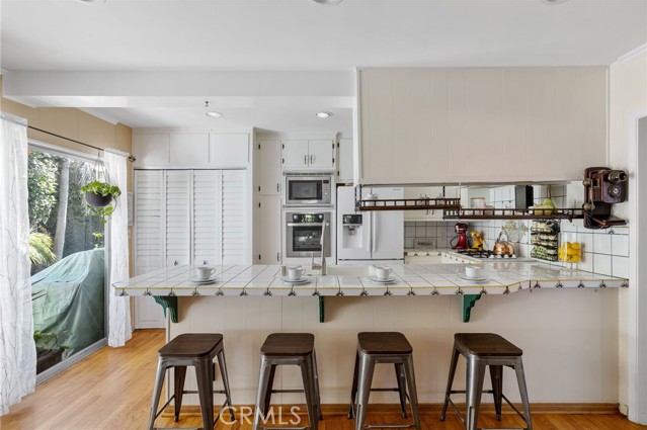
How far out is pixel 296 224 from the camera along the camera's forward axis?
4009 mm

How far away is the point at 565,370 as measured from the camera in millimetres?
2357

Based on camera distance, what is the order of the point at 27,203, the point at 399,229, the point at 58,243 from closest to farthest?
1. the point at 27,203
2. the point at 58,243
3. the point at 399,229

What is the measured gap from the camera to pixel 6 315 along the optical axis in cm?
235

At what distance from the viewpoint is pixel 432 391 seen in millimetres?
2358

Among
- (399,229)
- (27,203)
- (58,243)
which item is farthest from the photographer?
(399,229)

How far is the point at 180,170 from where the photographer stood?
395 centimetres

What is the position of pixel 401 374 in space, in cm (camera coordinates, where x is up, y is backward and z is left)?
(-103, -216, -50)

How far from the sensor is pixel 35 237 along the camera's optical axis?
2828 mm

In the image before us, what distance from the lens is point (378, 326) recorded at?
235cm

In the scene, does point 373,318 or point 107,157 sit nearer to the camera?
point 373,318

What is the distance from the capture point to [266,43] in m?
2.03

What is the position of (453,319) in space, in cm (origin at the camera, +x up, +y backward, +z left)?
(-73, -235, -91)

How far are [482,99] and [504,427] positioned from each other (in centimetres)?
222

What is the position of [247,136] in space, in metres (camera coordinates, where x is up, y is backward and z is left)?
(0.93, -3.93, 0.89)

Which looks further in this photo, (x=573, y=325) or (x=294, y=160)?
(x=294, y=160)

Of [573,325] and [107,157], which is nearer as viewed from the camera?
[573,325]

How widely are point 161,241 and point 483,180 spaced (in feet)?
11.3

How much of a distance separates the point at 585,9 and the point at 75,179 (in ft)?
13.5

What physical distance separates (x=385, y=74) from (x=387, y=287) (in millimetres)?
1489

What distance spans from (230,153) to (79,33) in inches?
80.6

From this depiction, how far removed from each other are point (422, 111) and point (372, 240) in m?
1.91

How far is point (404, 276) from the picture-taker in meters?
2.32
